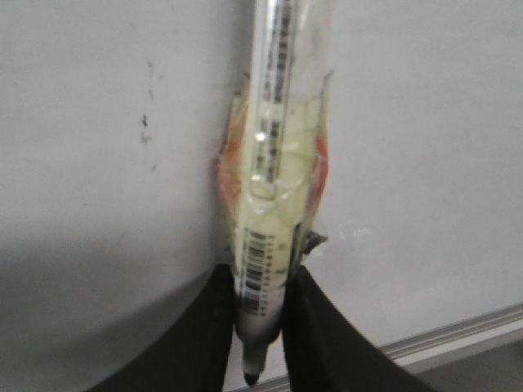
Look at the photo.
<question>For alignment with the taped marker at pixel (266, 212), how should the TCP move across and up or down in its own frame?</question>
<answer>1 mm to the right and 35 mm up</answer>
